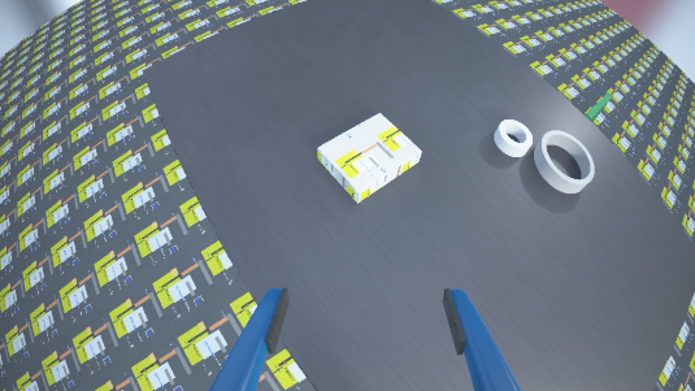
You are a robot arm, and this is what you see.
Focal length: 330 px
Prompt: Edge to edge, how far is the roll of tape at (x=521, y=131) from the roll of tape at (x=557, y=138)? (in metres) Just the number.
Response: 0.01

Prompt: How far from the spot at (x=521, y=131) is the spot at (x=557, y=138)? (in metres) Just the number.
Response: 0.06

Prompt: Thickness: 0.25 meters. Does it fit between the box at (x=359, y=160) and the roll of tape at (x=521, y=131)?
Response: No.

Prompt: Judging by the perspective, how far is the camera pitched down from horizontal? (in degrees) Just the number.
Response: 60

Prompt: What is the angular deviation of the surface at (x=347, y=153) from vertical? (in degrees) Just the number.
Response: 90

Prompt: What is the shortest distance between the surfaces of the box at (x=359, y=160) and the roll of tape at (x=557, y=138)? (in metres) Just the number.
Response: 0.17

